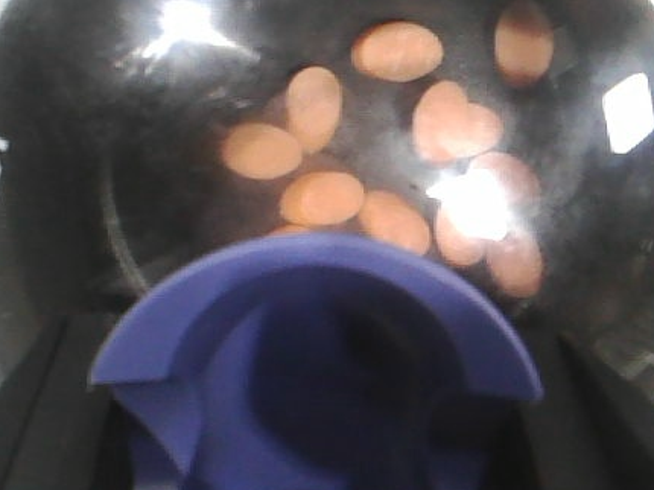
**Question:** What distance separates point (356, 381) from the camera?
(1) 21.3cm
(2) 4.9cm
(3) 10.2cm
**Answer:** (3)

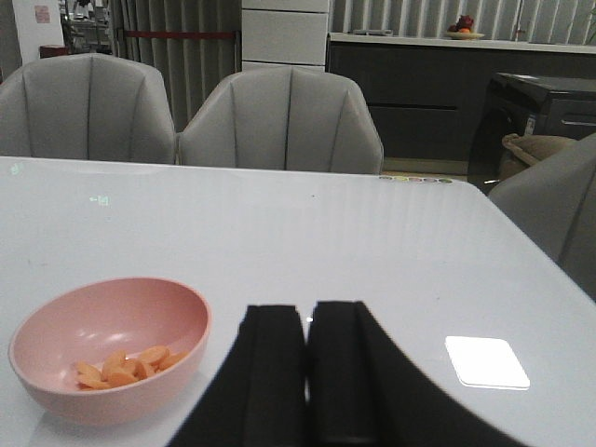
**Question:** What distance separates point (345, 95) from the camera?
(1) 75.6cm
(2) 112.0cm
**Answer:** (2)

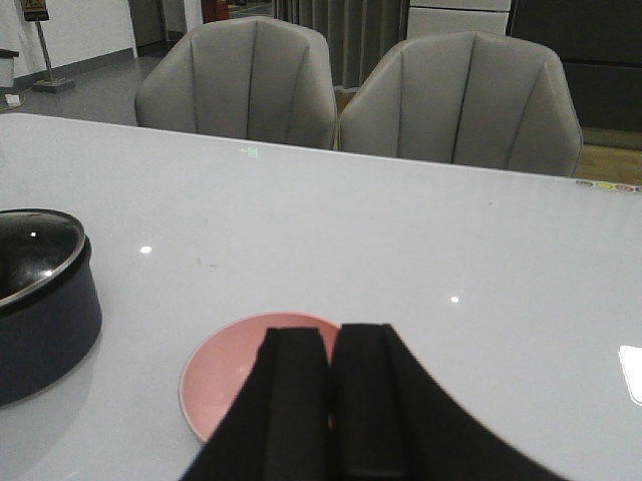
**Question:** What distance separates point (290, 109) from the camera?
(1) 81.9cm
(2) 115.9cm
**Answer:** (2)

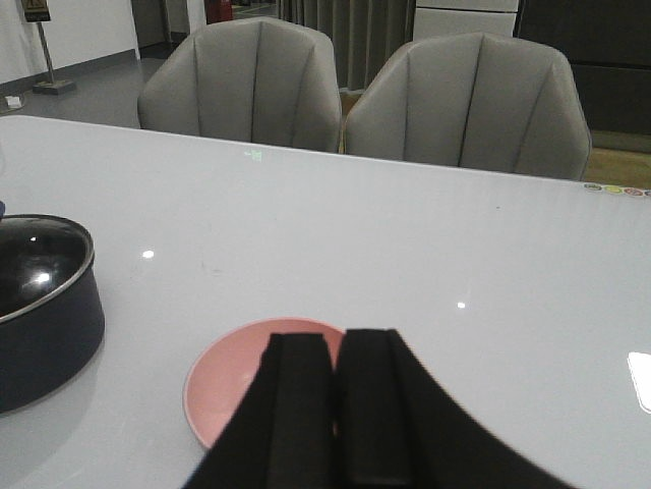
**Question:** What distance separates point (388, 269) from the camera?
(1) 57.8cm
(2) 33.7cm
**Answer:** (1)

